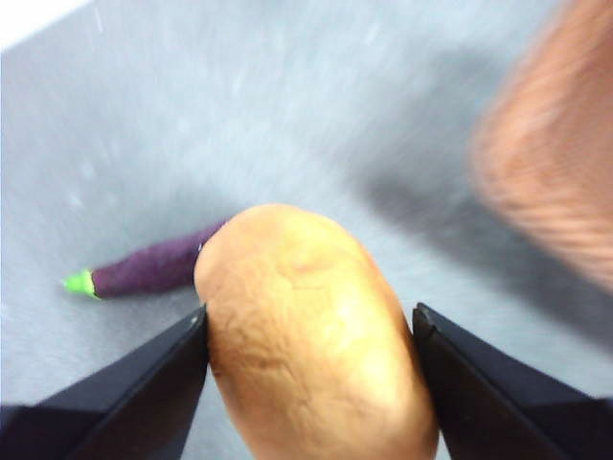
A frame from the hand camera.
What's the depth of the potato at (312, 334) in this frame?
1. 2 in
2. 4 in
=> 2
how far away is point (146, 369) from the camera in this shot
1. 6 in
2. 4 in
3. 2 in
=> 2
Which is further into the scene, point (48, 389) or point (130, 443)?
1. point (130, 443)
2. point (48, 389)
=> 2
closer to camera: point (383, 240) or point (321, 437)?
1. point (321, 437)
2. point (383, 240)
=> 1
